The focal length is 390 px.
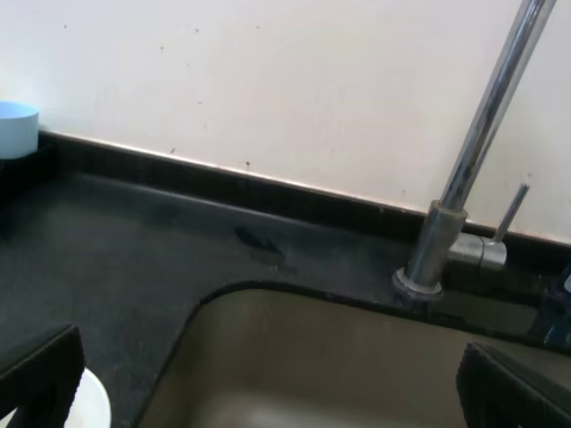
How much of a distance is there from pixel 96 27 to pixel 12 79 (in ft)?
0.468

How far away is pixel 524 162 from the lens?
0.496 m

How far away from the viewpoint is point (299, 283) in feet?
1.275

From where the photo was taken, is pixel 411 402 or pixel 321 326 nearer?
pixel 411 402

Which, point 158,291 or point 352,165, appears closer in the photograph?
point 158,291

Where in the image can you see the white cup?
[92, 404]

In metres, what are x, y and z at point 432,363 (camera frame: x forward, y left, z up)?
(0.352, -0.132, -0.134)

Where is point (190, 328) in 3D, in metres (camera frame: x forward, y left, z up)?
(0.310, 0.076, -0.093)

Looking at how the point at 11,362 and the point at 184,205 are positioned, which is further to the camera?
the point at 184,205

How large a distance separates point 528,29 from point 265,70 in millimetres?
266

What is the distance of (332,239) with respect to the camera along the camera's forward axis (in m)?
0.481

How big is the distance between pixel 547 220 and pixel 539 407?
1.780 feet

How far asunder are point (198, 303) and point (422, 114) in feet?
1.117

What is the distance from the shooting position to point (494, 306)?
0.421 meters

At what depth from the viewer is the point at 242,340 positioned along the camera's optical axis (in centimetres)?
32.5

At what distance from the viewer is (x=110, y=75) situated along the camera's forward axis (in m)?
0.484

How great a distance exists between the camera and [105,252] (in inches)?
14.66

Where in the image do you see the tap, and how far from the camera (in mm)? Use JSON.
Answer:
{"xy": [475, 155], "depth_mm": 353}

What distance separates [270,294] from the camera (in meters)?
0.377
